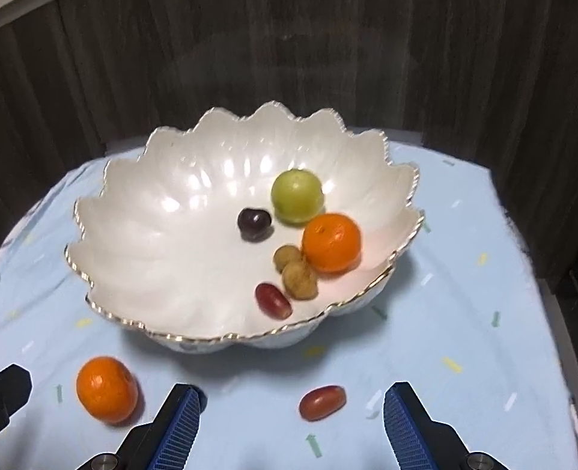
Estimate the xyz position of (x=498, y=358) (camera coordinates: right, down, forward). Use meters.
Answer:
(0.150, 0.083, 0.223)

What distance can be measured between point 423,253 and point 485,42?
39.1cm

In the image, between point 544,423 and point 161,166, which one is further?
point 161,166

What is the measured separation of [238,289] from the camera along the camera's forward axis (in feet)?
0.939

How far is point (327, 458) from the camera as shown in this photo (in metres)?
0.190

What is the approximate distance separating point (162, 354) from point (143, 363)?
0.63 inches

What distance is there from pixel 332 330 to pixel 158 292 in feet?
0.463

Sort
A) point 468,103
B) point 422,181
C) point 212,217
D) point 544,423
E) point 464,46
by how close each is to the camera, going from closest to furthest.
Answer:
point 544,423 → point 212,217 → point 422,181 → point 464,46 → point 468,103

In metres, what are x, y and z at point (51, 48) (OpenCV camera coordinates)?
(-0.414, -0.352, 0.502)

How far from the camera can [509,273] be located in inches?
10.93

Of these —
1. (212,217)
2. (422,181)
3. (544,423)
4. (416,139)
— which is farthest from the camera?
(416,139)

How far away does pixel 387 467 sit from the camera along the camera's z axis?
181 millimetres

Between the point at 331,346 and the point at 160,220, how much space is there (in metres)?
0.208

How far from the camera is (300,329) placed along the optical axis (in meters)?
0.191

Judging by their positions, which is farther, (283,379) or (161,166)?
(161,166)

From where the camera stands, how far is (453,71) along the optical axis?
497 millimetres

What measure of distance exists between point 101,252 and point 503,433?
32.6 cm

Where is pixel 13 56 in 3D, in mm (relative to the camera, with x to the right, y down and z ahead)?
(-514, -366, 501)

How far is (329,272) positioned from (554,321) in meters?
0.757

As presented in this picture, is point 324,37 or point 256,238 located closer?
point 256,238

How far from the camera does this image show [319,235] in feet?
0.901

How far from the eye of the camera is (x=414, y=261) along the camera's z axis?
301 millimetres

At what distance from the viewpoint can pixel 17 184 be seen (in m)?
0.718
